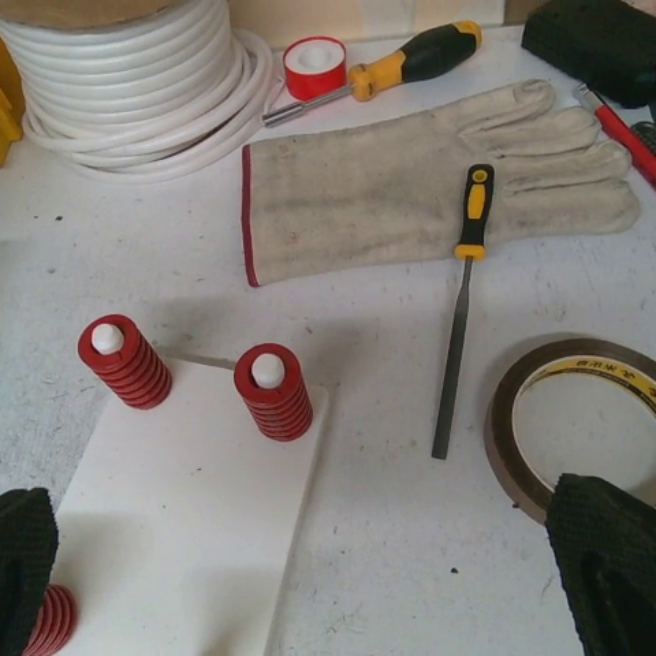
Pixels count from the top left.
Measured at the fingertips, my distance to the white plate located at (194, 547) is 17.6cm.
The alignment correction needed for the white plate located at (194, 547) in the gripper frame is 4.6cm left and 13.4cm down.
